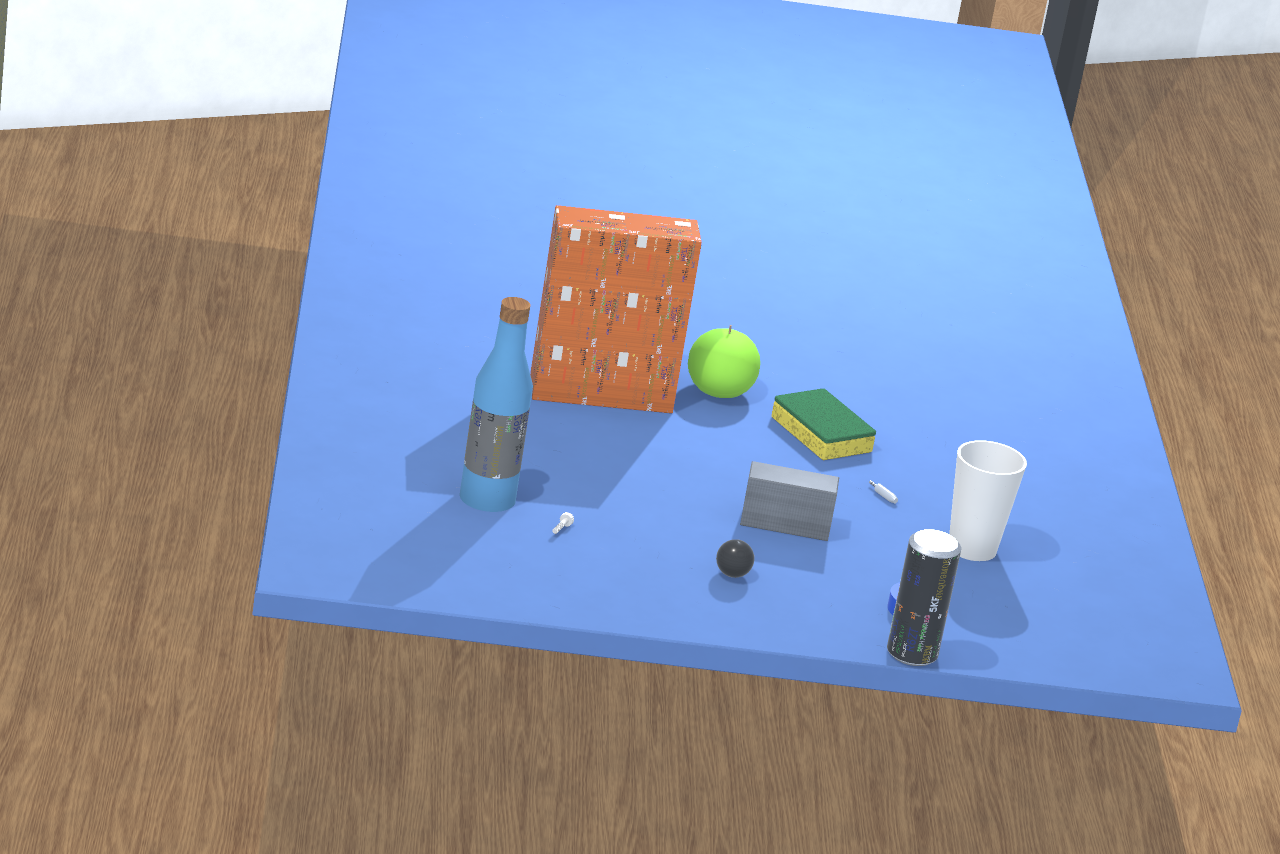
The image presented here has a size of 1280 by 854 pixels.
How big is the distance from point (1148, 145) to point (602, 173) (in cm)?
237.5

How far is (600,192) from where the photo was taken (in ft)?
15.367

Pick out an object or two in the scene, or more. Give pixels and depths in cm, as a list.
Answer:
- bottle [499,416]: 386.2 cm
- box [615,309]: 410.8 cm

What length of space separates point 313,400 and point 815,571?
23.51 inches

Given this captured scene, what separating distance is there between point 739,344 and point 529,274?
0.360 metres

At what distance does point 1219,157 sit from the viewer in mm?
6886

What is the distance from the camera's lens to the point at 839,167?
4.867 meters

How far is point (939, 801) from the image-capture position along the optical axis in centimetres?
479.4

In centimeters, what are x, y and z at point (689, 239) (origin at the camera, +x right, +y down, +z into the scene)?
(5.4, -20.6, 407.8)

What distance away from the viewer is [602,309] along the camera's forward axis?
410.7cm

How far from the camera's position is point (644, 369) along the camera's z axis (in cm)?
414.6

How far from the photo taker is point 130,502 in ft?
16.954

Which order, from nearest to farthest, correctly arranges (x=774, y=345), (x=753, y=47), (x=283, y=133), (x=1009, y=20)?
(x=774, y=345)
(x=753, y=47)
(x=1009, y=20)
(x=283, y=133)

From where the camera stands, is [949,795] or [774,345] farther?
[949,795]

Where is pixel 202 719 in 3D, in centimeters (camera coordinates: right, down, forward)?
(-55.4, 37.0, 471.0)

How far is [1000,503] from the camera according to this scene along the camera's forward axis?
3.938 meters

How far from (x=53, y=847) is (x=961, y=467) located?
123.1 centimetres

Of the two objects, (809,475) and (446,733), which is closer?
(809,475)
